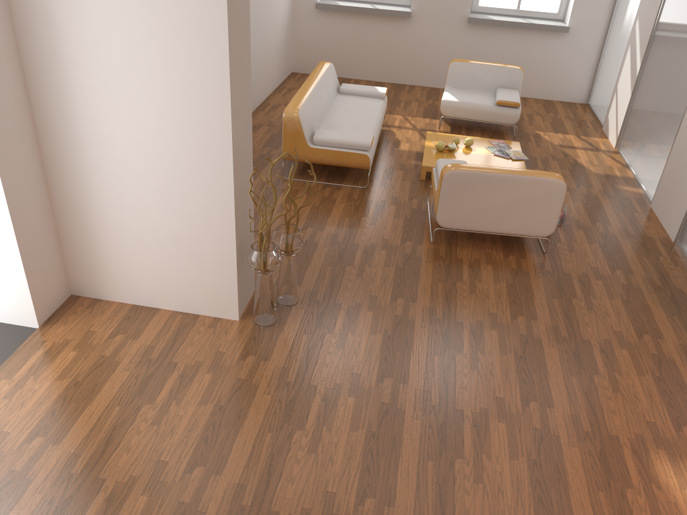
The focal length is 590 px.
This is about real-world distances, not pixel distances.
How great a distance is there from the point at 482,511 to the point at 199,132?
2.30m

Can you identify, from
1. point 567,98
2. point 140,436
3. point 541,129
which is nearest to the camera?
point 140,436

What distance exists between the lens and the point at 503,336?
12.3 feet

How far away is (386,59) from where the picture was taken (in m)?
8.56

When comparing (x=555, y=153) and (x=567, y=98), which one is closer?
(x=555, y=153)

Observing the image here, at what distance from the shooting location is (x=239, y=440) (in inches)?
115

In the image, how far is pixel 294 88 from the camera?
8165mm

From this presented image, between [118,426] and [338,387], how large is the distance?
3.74 ft

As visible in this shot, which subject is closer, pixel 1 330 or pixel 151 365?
pixel 151 365

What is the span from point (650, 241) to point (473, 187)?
5.75 ft

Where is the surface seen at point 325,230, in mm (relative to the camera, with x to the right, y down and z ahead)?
(-148, -218, 4782)

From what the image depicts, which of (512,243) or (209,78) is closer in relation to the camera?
(209,78)

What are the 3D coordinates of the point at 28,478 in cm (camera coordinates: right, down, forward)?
(-141, 99, 266)

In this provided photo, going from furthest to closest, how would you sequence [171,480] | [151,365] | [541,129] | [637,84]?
[541,129], [637,84], [151,365], [171,480]

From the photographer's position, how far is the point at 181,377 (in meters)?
3.26

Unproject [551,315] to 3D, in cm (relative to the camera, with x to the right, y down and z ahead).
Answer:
(139, 39, 398)

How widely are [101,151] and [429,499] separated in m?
2.47

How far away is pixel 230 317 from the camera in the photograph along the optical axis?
372 cm

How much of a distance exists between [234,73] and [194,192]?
2.31 ft

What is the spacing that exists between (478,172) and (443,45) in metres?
4.67

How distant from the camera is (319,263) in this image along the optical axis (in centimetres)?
435

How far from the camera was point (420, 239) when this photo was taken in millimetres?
4751

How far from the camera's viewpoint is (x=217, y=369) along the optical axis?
333cm
